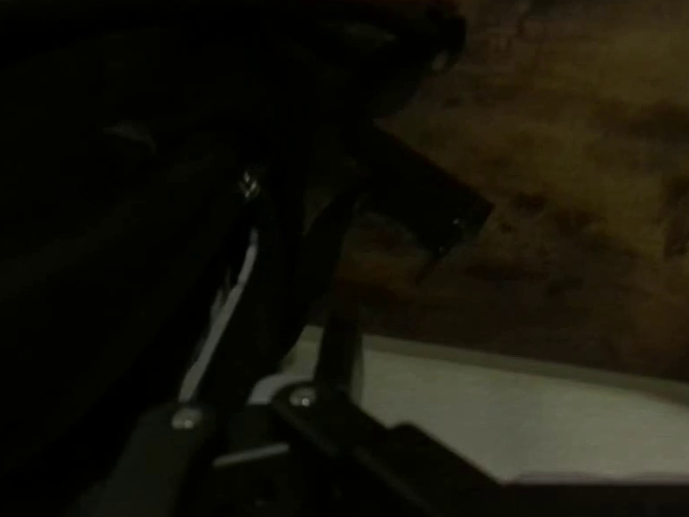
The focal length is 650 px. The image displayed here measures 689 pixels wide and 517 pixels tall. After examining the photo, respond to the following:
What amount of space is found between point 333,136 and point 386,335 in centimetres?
15.1

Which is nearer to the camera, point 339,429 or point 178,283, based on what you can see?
point 339,429

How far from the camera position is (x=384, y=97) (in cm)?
44.1

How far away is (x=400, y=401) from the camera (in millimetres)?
471

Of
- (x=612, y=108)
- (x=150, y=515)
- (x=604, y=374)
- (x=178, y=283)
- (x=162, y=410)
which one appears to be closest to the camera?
(x=150, y=515)

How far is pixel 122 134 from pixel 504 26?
0.249 metres

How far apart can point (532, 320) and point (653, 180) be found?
12.7 cm

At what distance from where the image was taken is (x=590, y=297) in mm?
446

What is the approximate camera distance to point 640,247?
1.407ft

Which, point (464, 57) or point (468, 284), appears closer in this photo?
point (464, 57)

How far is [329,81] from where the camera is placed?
43.5cm

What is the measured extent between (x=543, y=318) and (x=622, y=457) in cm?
11.1

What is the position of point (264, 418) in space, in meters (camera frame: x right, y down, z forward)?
(-0.014, 0.028, 0.115)

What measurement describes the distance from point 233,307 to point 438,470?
8.24 inches

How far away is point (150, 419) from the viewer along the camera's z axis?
110mm

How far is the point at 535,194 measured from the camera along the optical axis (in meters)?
0.436

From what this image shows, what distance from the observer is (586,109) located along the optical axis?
413 mm

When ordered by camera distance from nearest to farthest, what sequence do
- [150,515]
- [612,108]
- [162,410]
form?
[150,515] → [162,410] → [612,108]

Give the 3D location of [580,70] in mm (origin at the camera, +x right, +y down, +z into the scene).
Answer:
(151, -121, 408)

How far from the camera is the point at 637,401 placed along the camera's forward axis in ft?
1.497

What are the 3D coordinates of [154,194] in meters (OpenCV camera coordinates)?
(-0.076, -0.026, 0.277)

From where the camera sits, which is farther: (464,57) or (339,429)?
(464,57)

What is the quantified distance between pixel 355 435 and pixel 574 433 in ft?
1.295
